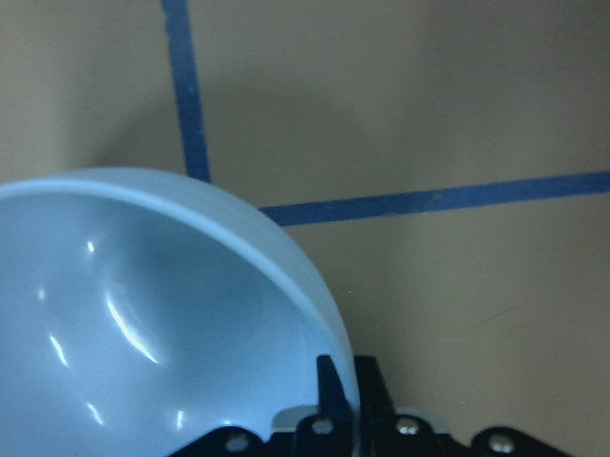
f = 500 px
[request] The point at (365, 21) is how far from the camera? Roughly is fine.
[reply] approximately 197mm
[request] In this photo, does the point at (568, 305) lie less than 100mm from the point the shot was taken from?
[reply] no
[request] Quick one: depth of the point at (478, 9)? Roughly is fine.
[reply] approximately 196mm
